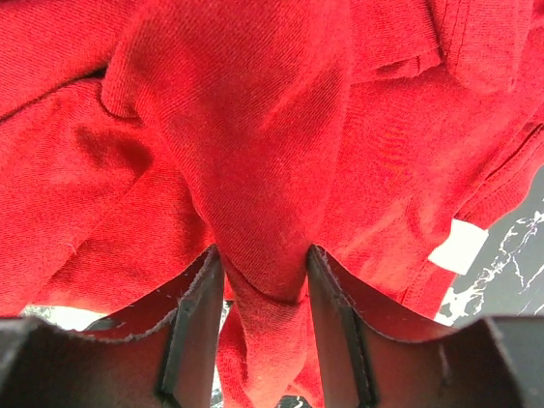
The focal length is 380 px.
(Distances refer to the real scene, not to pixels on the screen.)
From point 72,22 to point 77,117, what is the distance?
0.088ft

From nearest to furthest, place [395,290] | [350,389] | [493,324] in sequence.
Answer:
[493,324] < [350,389] < [395,290]

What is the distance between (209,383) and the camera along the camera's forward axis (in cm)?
11.3

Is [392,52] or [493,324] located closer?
[493,324]

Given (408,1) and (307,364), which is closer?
(408,1)

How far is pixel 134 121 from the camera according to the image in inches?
4.70

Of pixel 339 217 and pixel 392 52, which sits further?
pixel 339 217

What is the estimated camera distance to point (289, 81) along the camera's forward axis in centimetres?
10.0

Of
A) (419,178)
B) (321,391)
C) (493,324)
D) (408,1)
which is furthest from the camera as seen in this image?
(321,391)

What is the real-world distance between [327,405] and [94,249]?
0.331ft

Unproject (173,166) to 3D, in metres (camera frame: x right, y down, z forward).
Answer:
(-0.036, -0.013, 0.137)

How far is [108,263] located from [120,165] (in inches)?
1.71

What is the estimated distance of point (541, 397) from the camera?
0.098 feet

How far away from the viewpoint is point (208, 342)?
0.359 ft

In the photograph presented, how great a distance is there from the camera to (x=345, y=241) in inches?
7.03

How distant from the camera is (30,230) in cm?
12.4

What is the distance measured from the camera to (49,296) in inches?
5.76

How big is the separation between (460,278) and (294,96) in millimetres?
180

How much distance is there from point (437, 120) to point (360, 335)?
4.48 inches

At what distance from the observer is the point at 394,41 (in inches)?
5.00

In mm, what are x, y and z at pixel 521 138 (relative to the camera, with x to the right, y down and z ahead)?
(115, -30, 174)

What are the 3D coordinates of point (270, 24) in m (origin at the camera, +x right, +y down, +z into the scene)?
(0.000, -0.042, 0.088)
